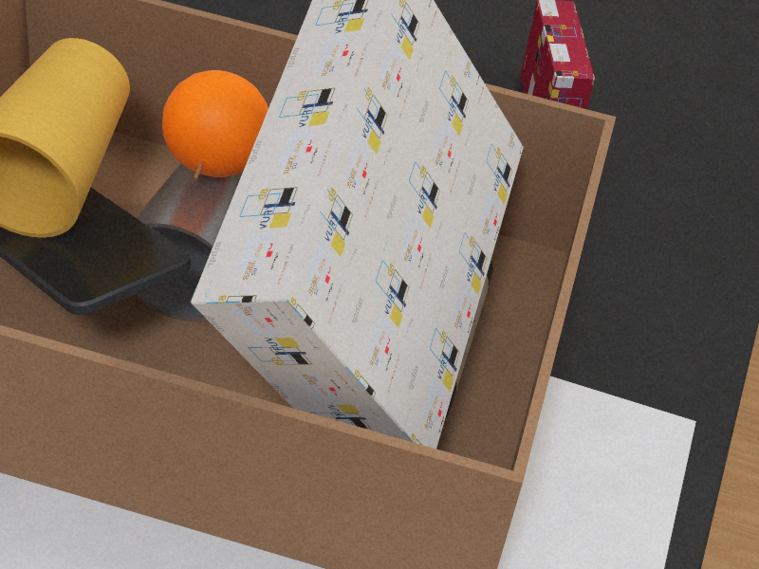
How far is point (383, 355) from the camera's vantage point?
2.498 feet

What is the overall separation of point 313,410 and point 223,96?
0.208m

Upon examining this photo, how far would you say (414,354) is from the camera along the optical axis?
2.583ft

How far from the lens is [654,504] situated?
878 mm

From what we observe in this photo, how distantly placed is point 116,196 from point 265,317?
0.327 meters

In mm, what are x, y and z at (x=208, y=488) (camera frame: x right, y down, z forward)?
(-92, 109, 800)

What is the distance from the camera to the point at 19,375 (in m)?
0.775

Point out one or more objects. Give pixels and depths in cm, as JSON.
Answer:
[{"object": "cup", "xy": [61, 127], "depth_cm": 83.0}]

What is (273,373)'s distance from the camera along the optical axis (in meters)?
0.760

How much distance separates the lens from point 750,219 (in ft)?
3.500

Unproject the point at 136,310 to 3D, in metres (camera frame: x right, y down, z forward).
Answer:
(-0.152, 0.016, 0.935)

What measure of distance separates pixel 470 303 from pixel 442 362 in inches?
1.81

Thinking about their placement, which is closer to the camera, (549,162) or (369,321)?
(369,321)

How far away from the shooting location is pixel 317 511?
0.788 meters

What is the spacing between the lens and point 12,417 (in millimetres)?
803

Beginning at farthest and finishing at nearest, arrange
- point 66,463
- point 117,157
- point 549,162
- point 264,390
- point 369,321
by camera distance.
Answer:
point 117,157 → point 549,162 → point 264,390 → point 66,463 → point 369,321

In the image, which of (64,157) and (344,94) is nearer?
(344,94)

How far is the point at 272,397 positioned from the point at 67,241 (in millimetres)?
153
